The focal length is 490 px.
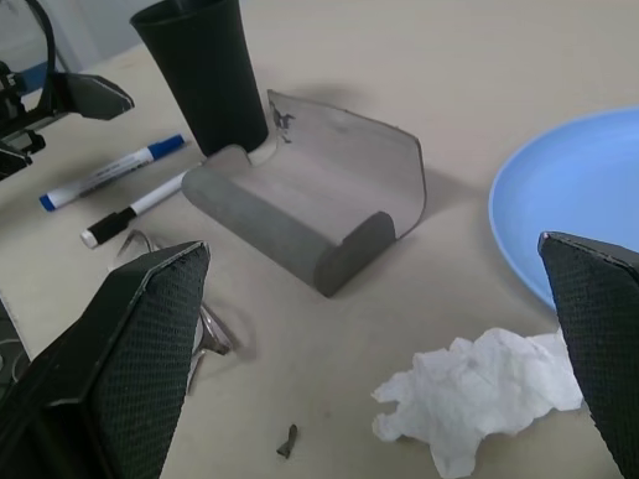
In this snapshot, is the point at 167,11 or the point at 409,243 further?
the point at 167,11

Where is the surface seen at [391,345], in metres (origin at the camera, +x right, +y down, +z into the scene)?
(0.034, 0.048, 0.226)

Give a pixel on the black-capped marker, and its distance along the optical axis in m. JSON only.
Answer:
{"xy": [136, 211], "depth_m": 0.371}

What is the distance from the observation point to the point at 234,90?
0.382 meters

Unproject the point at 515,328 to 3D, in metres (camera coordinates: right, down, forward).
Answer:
(0.084, 0.038, 0.210)

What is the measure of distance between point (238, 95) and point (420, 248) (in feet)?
0.667

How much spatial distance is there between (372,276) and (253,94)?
0.684 ft

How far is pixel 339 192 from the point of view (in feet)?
1.056

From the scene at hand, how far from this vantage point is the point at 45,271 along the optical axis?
0.354 meters

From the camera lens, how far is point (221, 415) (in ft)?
0.736

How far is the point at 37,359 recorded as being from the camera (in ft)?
0.204

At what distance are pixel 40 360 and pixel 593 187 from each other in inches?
10.74

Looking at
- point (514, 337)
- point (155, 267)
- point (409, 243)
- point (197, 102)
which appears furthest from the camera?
point (197, 102)

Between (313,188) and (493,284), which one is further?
(313,188)

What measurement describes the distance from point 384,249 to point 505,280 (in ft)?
0.225

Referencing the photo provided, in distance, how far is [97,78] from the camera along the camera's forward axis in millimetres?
315

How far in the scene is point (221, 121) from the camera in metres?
0.393

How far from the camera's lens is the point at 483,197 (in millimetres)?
288

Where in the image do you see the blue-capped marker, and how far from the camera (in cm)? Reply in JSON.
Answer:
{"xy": [113, 173], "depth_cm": 43.1}
